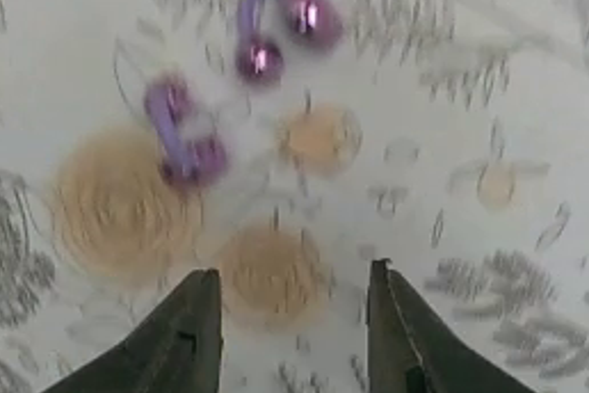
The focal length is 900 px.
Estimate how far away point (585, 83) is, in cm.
22.8
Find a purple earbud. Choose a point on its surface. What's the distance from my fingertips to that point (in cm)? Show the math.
Where the fingertips would meet: pixel (293, 292), depth ≈ 14.9 cm
Purple earbud: pixel (197, 161), depth ≈ 23.6 cm
Forward = object depth − fingertip depth = 23.6 − 14.9 = 8.7 cm
Right of the fingertips ≈ -2.6 cm
Down from the fingertips ≈ -2.3 cm
Total distance = √(forward² + right² + down²) = √(8.7² + (-2.6)² + (-2.3)²) = 9.4 cm
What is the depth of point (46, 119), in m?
0.24
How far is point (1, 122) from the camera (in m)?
0.24
